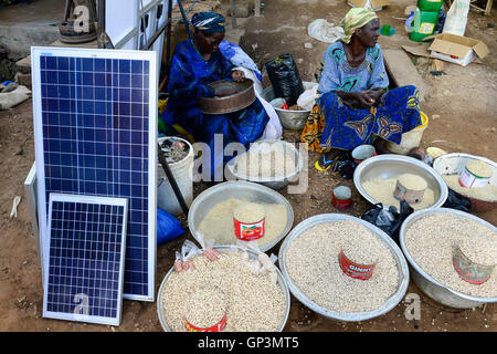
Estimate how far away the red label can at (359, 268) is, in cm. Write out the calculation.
Edge pixels: (338, 259), (373, 272)
Physical span ≈ 26.0 cm
Span in pixels = sqrt((373 - 338)^2 + (272 - 259)^2) = 37 px
Focal length ≈ 370 px
Distance = focal length * physical span / span in pixels = 370 * 26.0 / 37 = 260.0 cm
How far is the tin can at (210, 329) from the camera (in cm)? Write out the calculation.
Edge pixels: (185, 327), (226, 321)
Physical span ≈ 24.3 cm
Span in pixels = sqrt((226 - 185)^2 + (327 - 321)^2) = 41 px
Distance = focal length * physical span / span in pixels = 370 * 24.3 / 41 = 219.3 cm
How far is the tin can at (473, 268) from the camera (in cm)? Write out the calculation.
Edge pixels: (451, 256), (491, 275)
Physical span ≈ 30.0 cm
Span in pixels = sqrt((491 - 451)^2 + (275 - 256)^2) = 44 px
Distance = focal length * physical span / span in pixels = 370 * 30.0 / 44 = 252.3 cm
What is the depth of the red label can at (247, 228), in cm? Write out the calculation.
Edge pixels: (234, 229), (265, 229)
Physical span ≈ 23.9 cm
Span in pixels = 265 - 234 = 31 px
Distance = focal length * physical span / span in pixels = 370 * 23.9 / 31 = 285.3 cm
